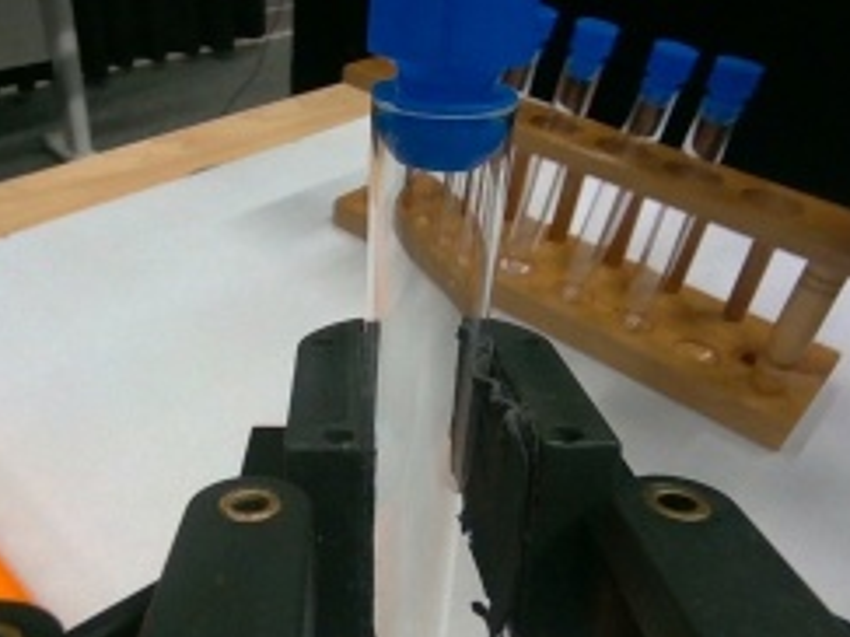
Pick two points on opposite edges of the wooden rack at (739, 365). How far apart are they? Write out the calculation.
True size: about 9.0 cm
Edge pixels: (644, 381), (718, 166)
Size in pixels = sqrt((718 - 644)^2 + (381 - 166)^2) = 227 px
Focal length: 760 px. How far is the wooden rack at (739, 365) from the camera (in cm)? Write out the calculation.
Distance = focal length * true size / size in pixels = 760 * 9.0 / 227 = 30.1 cm
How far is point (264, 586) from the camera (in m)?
0.061
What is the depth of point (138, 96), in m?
2.170
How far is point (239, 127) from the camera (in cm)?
55.7
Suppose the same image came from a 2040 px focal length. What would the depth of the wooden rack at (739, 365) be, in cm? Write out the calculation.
Distance = focal length * true size / size in pixels = 2040 * 9.0 / 227 = 80.9 cm
